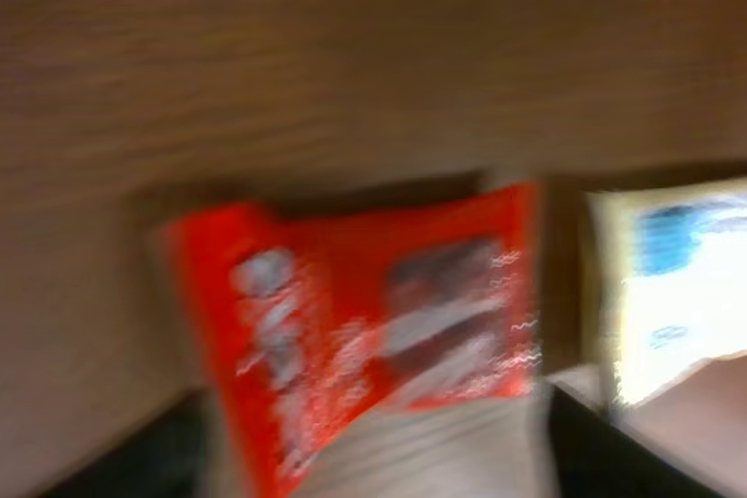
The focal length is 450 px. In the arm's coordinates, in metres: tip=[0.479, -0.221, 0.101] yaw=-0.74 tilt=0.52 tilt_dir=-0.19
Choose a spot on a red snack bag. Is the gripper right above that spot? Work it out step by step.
Red snack bag: pixel (364, 309)
Going straight down, the gripper lands at: (287, 308)
Gap right in the image ~ 0.032 m
Gap up in the image ~ -0.006 m
Image right, in the arm's axes = (cos(yaw), sin(yaw)) = (cos(-0.74), sin(-0.74)) = (0.738, -0.674)
Image up, in the arm's axes = (-sin(yaw), cos(yaw)) = (0.674, 0.738)
Move = gap right * image right + gap up * image up = 0.032 * (0.738, -0.674) + (-0.006) * (0.674, 0.738) = (0.020, -0.026) m
New position = tip + move = (0.479, -0.221) + (0.020, -0.026) = (0.499, -0.247) m
Distance to move = sqrt(0.020**2 + (-0.026)**2) = 0.033 m
Lined up (within 0.02 m)? 0.033 >= 0.02, so no
